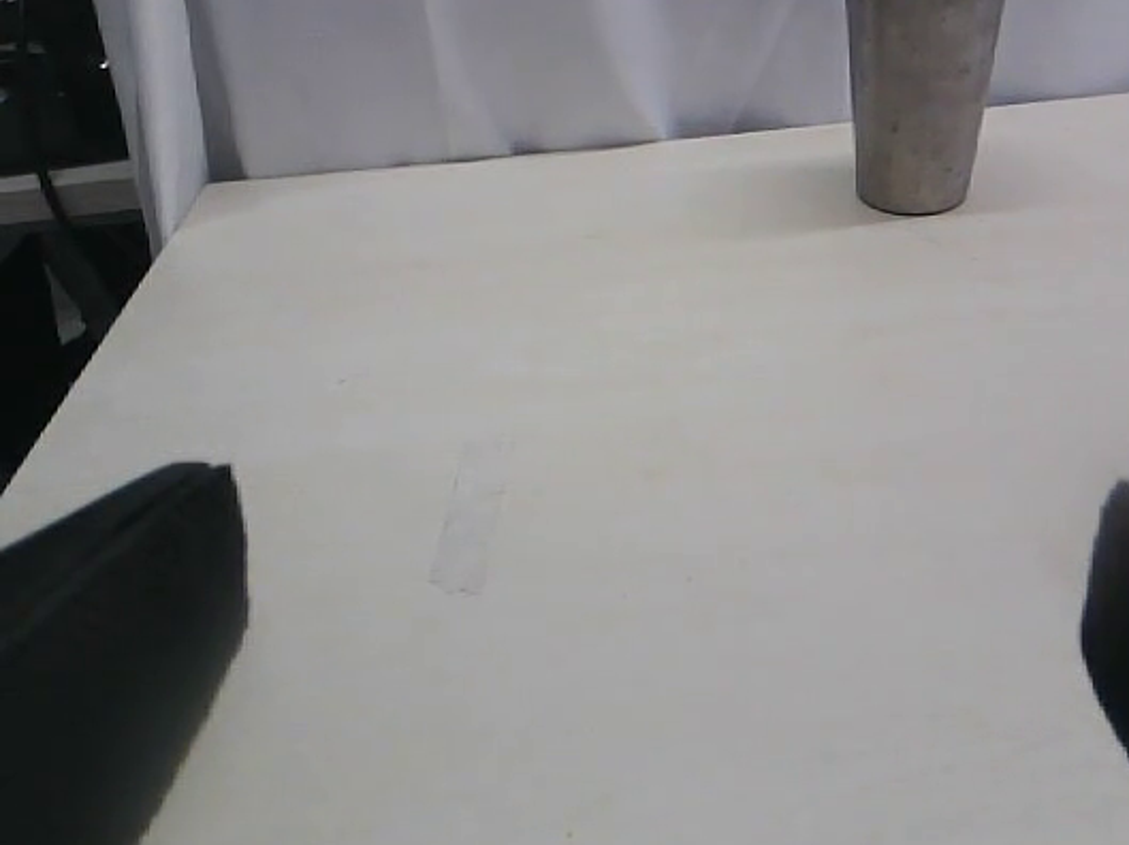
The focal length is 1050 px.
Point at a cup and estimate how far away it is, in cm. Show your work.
Location: (931, 54)
Edges: (848, 61), (993, 61)
Size in pixels = 993 - 848 = 145 px
Real size: about 7.1 cm
Distance = focal length * real size / size in pixels = 1050 * 7.1 / 145 = 51.4 cm
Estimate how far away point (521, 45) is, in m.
0.64
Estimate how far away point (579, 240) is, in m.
0.57
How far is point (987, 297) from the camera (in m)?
0.49
